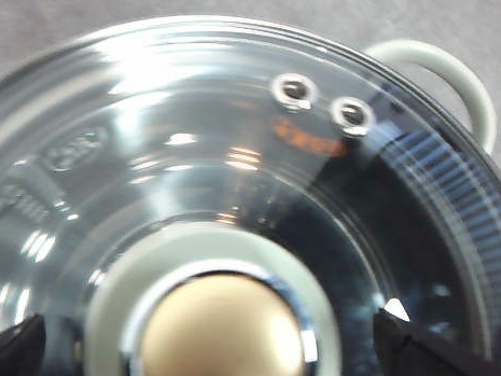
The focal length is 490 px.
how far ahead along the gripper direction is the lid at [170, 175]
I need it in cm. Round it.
11

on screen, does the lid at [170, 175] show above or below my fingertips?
Above

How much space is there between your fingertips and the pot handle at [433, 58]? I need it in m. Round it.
0.17

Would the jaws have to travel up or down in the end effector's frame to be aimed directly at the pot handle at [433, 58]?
up

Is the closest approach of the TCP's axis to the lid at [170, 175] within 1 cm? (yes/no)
No

